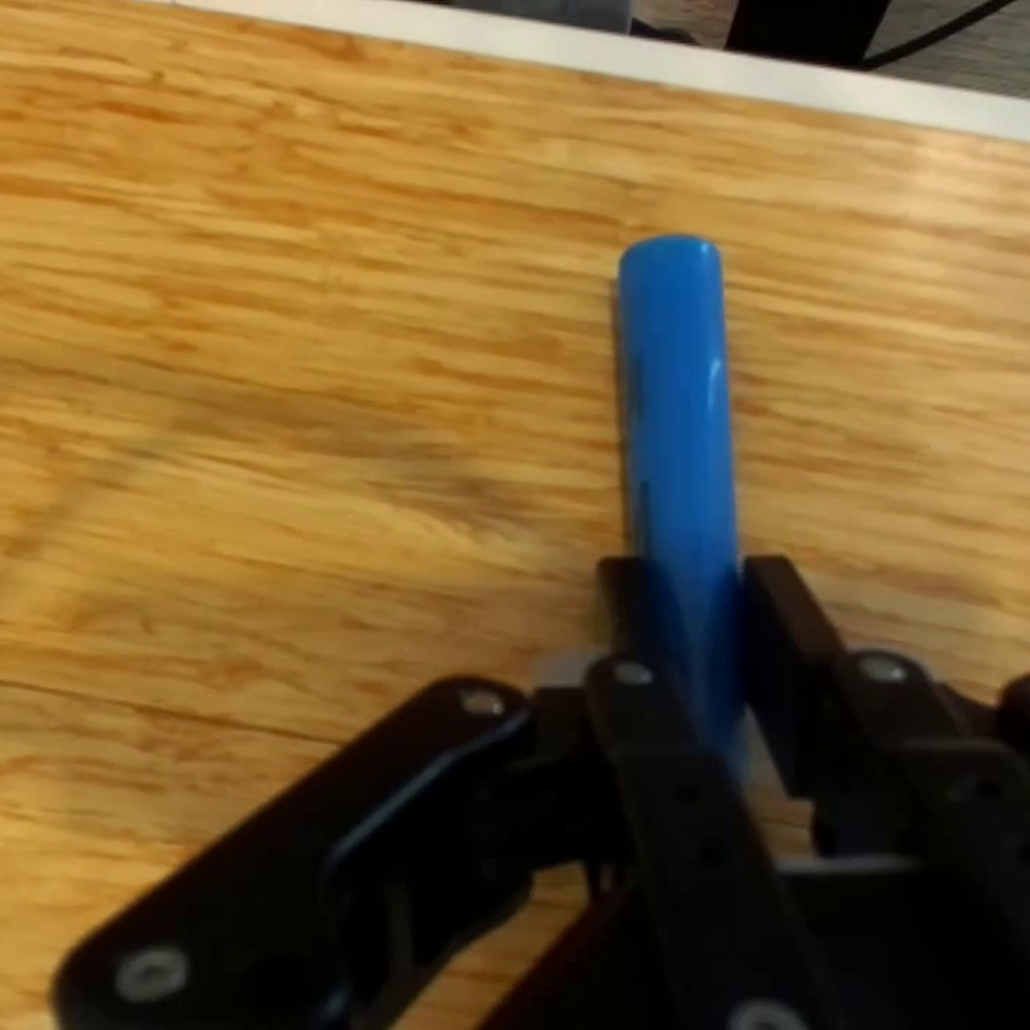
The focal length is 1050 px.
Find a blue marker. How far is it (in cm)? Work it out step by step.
Pixel: (678, 388)
Opposite edges: (625, 503), (735, 497)
Size in the image = √((735 - 625)² + (503 - 497)²) = 110 px
Physical size ≈ 1.8 cm
Depth = focal length × physical size / size in the image = 1050 × 1.8 / 110 = 17.2 cm
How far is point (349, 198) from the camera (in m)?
0.199
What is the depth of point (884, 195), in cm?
20.1
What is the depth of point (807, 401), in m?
0.190
